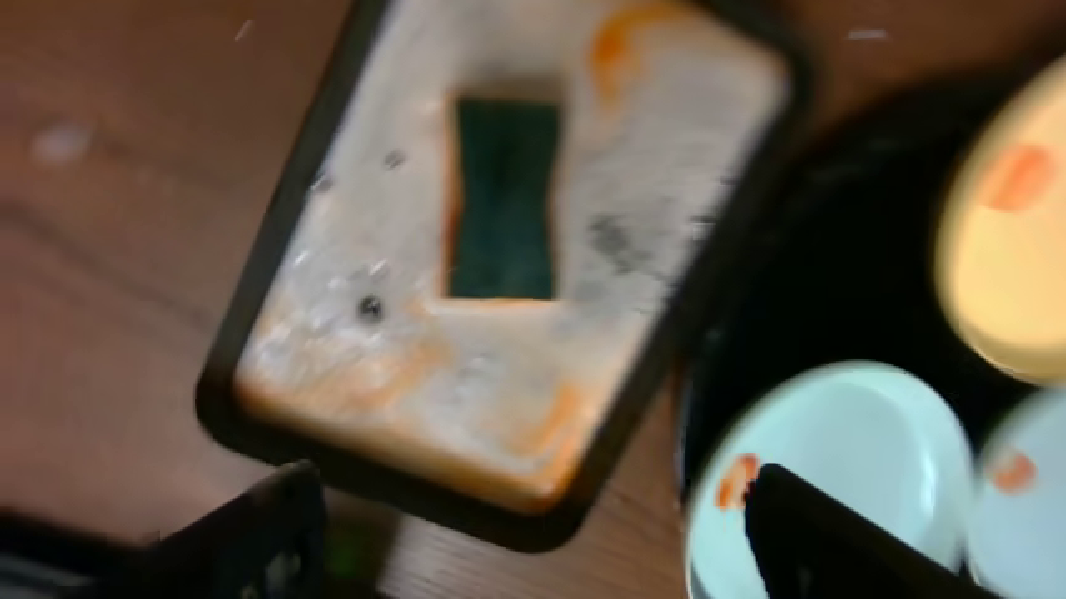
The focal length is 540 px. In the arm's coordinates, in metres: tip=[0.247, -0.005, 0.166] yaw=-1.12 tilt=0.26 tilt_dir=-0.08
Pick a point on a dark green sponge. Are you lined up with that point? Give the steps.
Dark green sponge: pixel (507, 198)
Spot straight below the gripper: (487, 291)
Gap right in the picture ~ 0.010 m
Gap up in the picture ~ 0.043 m
Picture right, in the arm's axes = (cos(yaw), sin(yaw)) = (cos(-1.12), sin(-1.12)) = (0.436, -0.900)
Picture up, in the arm's axes = (-sin(yaw), cos(yaw)) = (0.900, 0.436)
Move = gap right * picture right + gap up * picture up = 0.010 * (0.436, -0.900) + 0.043 * (0.900, 0.436) = (0.043, 0.010) m
New position = tip + move = (0.247, -0.005) + (0.043, 0.010) = (0.290, 0.005) m
Length of the move = sqrt(0.043**2 + 0.010**2) = 0.044 m
Lined up (within 0.02 m)? 0.044 >= 0.02, so no
